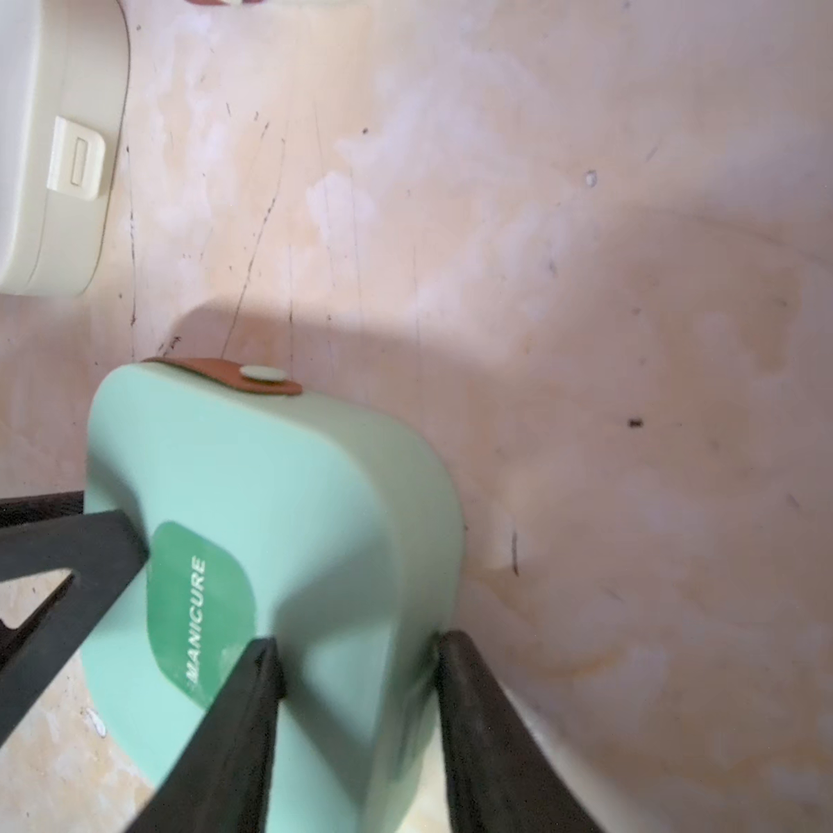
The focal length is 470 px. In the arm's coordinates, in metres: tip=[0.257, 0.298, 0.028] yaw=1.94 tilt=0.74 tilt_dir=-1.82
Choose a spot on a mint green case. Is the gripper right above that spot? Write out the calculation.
Mint green case: at (291, 501)
Spot straight below the gripper: (352, 677)
Error right in the image ≈ -0.011 m
Error up in the image ≈ 0.033 m
Image right, in the arm's axes = (cos(yaw), sin(yaw)) = (cos(1.94), sin(1.94)) = (-0.361, 0.933)
Image up, in the arm's axes = (-sin(yaw), cos(yaw)) = (-0.933, -0.361)
Move = error right * image right + error up * image up = -0.011 * (-0.361, 0.933) + 0.033 * (-0.933, -0.361) = (-0.027, -0.022) m
Target = tip + move = (0.257, 0.298) + (-0.027, -0.022) = (0.230, 0.276) m
Length of the move = sqrt((-0.027)^2 + (-0.022)^2) = 0.035 m
Lined up (within 0.02 m)? 0.035 >= 0.02, so no
